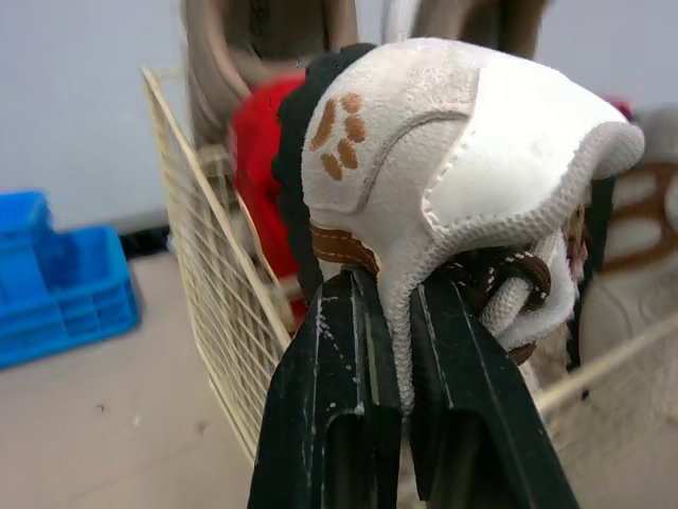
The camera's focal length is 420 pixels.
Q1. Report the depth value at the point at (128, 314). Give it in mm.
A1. Around 433 millimetres

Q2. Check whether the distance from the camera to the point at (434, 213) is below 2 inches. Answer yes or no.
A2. No

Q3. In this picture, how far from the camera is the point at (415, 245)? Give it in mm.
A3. Around 69 millimetres

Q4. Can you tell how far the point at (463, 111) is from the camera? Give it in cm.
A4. Around 6.9 centimetres

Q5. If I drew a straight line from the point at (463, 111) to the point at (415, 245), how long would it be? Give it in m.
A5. Around 0.023 metres

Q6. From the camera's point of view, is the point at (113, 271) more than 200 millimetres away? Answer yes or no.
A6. Yes

